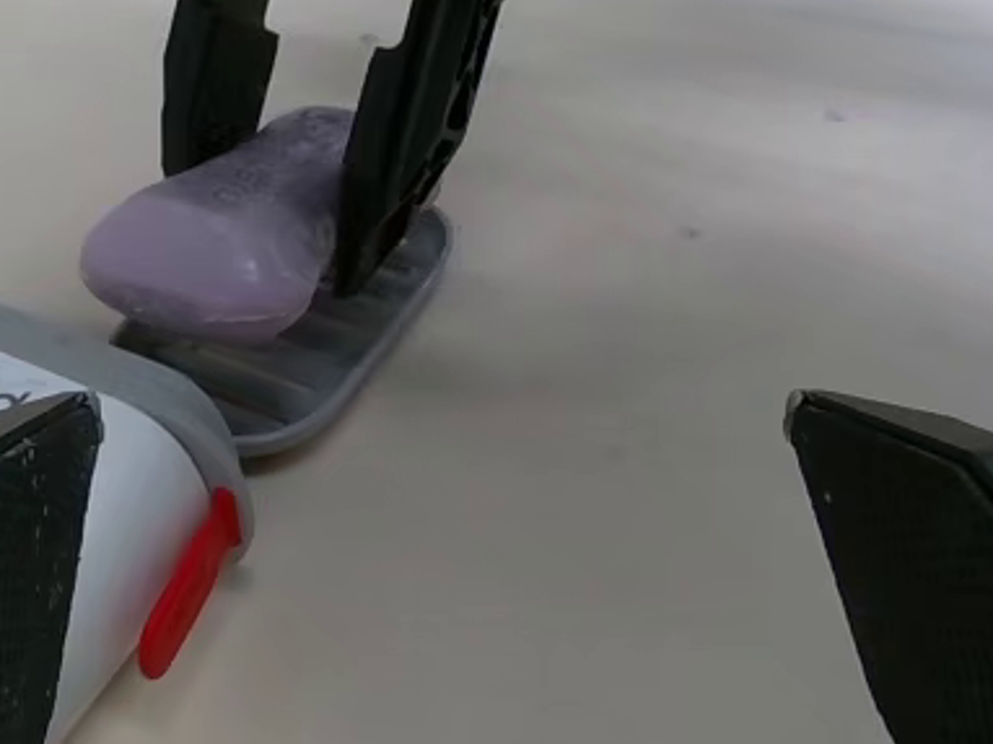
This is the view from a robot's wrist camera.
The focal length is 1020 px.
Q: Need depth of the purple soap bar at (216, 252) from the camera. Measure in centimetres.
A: 19.0
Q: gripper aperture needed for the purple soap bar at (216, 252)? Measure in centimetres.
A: 5.1
